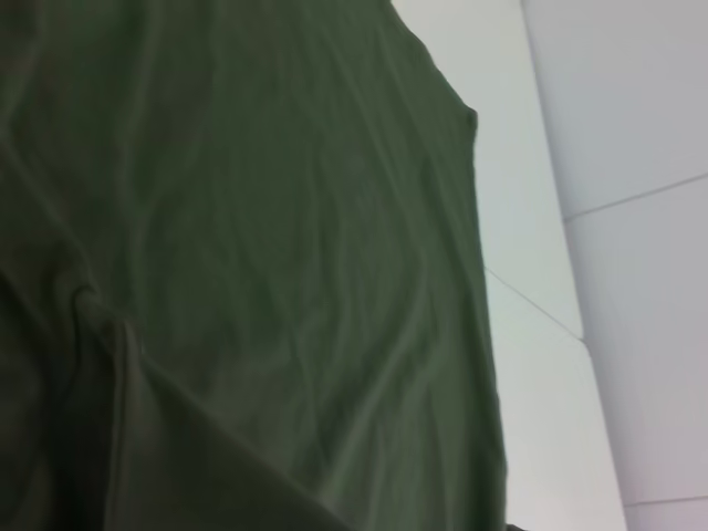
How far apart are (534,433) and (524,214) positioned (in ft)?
0.910

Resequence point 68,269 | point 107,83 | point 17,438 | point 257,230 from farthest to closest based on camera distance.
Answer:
1. point 257,230
2. point 107,83
3. point 68,269
4. point 17,438

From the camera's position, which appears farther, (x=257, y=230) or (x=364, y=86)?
(x=364, y=86)

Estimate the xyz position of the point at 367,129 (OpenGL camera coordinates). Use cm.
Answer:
(1.5, 10.2, -49.0)

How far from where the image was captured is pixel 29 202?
238 millimetres

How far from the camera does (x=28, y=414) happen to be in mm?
212

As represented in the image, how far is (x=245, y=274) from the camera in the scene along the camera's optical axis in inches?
12.96

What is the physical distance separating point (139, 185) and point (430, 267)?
0.901 ft

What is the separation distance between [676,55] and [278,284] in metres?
0.798

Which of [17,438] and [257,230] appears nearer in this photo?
[17,438]

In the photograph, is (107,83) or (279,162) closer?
(107,83)

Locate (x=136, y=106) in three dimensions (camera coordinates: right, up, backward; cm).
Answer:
(-9.2, 7.2, -29.9)

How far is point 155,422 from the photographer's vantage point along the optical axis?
9.74 inches

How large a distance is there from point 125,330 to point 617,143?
0.843 metres

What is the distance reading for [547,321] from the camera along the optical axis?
743 millimetres

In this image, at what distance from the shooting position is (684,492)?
0.781m

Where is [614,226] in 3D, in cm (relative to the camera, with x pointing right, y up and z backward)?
(35.8, 5.8, -90.8)

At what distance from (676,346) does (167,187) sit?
723 millimetres

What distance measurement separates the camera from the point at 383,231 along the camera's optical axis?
466 mm

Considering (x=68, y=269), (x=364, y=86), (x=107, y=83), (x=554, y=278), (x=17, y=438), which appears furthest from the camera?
(x=554, y=278)

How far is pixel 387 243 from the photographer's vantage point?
46.7cm

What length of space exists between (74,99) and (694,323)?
2.539 feet

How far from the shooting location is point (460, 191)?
0.613m
